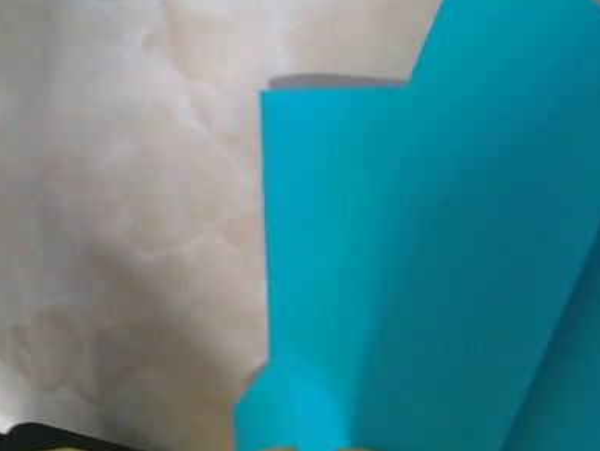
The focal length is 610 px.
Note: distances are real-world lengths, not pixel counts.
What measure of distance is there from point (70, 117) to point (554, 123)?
11.5cm

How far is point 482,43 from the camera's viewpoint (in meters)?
0.077

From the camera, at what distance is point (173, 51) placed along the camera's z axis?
122 mm

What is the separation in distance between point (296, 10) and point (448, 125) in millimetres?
37

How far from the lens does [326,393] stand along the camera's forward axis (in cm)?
10.5

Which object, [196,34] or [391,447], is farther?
[196,34]

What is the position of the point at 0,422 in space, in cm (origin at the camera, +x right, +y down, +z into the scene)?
(-10.2, 6.8, 20.6)

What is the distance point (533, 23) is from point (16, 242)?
0.154 meters

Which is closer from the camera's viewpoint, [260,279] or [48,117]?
[260,279]

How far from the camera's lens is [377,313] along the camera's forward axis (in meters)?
0.093

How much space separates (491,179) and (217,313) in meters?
0.069

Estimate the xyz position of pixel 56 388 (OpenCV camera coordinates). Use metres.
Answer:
(-0.071, 0.048, 0.177)

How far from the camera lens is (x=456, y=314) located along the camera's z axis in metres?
0.080

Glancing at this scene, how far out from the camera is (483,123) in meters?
0.078

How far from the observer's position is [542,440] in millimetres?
78

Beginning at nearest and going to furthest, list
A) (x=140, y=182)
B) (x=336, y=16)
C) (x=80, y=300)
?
(x=336, y=16)
(x=140, y=182)
(x=80, y=300)

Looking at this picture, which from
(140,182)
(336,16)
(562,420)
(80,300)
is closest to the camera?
(562,420)

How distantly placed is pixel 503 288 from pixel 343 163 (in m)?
0.034

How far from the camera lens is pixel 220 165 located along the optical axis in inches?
4.68

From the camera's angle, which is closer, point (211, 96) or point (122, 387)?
point (211, 96)

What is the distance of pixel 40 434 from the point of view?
13.9cm

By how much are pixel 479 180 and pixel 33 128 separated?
0.409ft

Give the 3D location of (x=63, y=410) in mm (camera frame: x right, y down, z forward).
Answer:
(-69, 54, 176)
